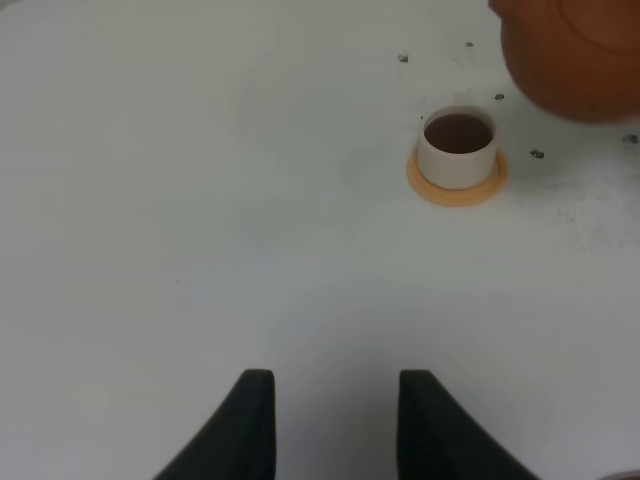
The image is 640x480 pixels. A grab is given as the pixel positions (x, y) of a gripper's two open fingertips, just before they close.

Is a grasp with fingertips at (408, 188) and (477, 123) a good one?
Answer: Yes

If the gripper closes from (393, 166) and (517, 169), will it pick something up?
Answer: Yes

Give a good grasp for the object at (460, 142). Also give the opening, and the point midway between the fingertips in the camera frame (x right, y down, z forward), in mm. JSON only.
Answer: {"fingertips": [[402, 154], [510, 161]], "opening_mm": 76, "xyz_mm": [94, -62, 438]}

